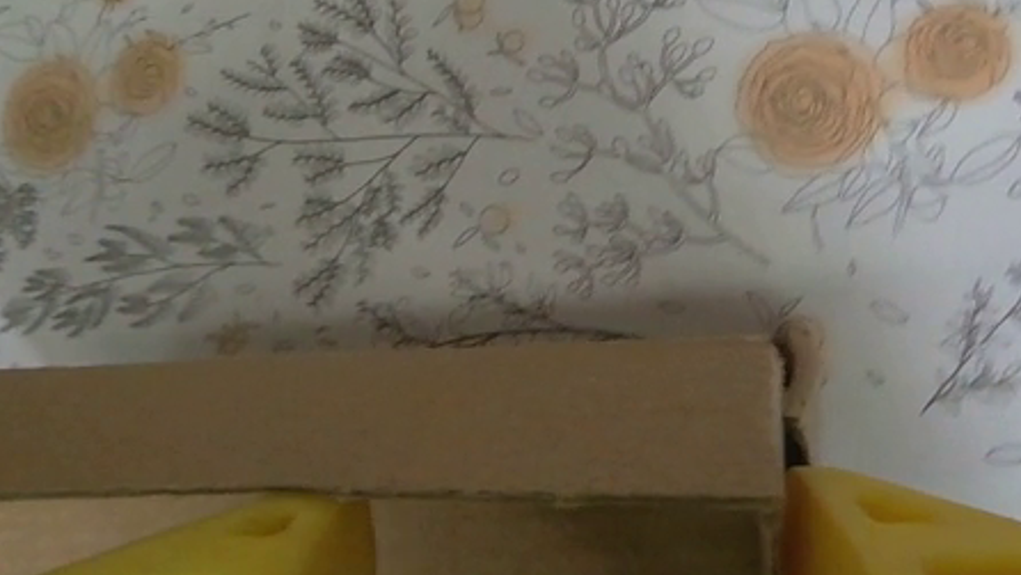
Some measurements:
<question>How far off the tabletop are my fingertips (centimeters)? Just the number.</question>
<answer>16.0</answer>
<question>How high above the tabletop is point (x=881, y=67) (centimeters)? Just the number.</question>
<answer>0.0</answer>
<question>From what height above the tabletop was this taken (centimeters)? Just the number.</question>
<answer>25.5</answer>
